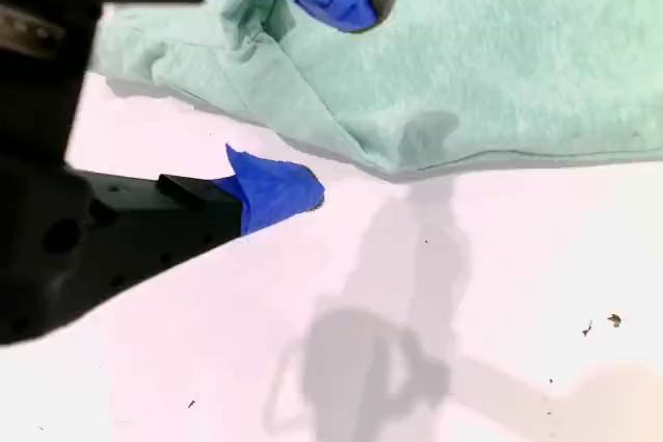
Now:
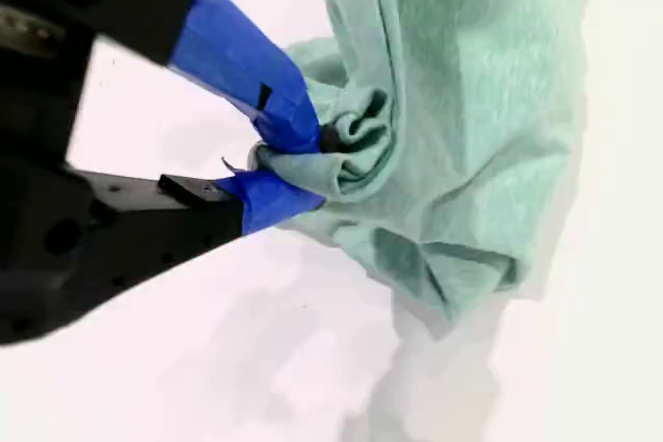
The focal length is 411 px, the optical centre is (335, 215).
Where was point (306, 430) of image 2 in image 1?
[228, 276]
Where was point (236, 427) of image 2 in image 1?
[171, 294]
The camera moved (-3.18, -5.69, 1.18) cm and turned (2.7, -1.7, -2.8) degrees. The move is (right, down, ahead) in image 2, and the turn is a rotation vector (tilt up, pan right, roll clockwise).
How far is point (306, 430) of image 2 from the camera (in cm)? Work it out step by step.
In image 1: (228, 276)
Lens distortion: small
With the camera's turn undone = (228, 276) rotated by (-2.7, 1.7, 2.8) degrees = (237, 290)
Disparity in y = 290 - 430 = -140 px
Pixels from centre = 290 - 215 = 75 px
Depth = (focal length * move down - pixels from centre * move ahead) / disparity = (411 * (-5.69) - 75 * 1.18) / (-140) = (-2338.59 - 88.5) / (-140) = -2427.09 / (-140) = 17.3 cm
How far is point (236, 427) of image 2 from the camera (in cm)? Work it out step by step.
In image 1: (171, 294)
Lens distortion: small
With the camera's turn undone = (171, 294) rotated by (-2.7, 1.7, 2.8) degrees = (179, 305)
Disparity in y = 305 - 427 = -122 px
Pixels from centre = 305 - 215 = 90 px
Depth = (focal length * move down - pixels from centre * move ahead) / disparity = (411 * (-5.69) - 90 * 1.18) / (-122) = (-2338.59 - 106.2) / (-122) = -2444.79 / (-122) = 20.0 cm
